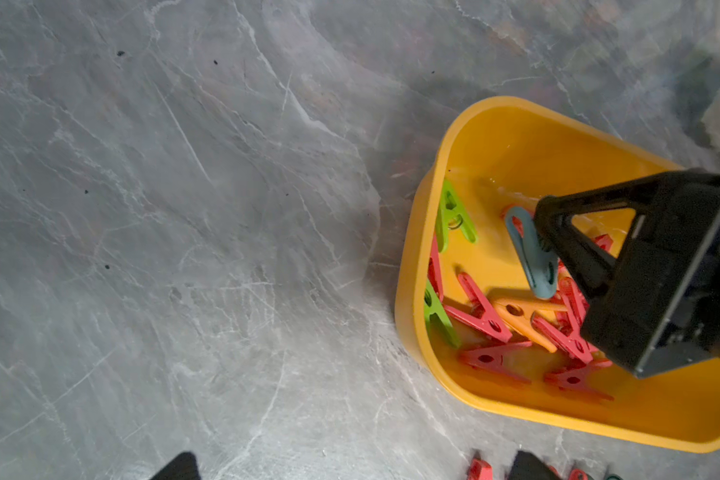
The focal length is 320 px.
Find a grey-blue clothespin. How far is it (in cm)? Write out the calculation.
Pixel: (534, 266)
Opposite edges: (517, 206), (553, 295)
Span in the image = sqrt((553 - 517)**2 + (295 - 206)**2) = 96 px
Actual span ~ 5.8 cm
Distance from the camera = focal length * actual span / span in the image = 320 * 5.8 / 96 = 19.3 cm
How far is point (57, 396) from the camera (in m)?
0.179
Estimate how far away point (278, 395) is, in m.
0.206
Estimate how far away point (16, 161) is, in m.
0.184
